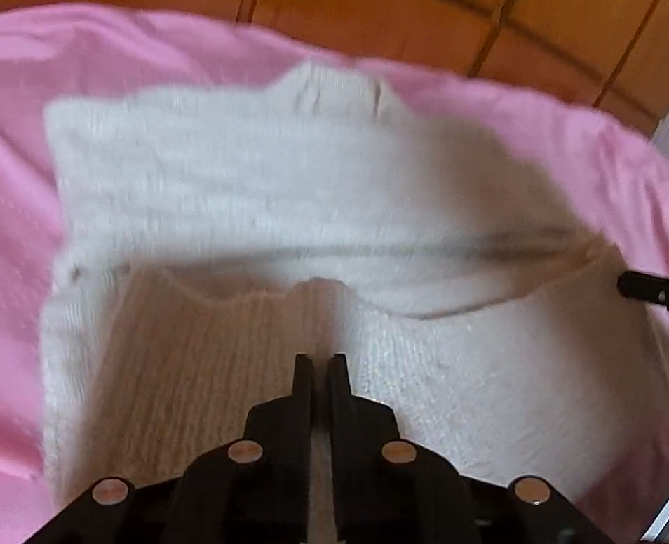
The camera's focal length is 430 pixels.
Point to the cream knitted sweater. 244,193
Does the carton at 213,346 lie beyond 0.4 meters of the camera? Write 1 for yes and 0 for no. No carton visible.
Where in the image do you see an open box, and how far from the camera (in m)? Open box not visible.
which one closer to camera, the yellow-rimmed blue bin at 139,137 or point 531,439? Not in frame.
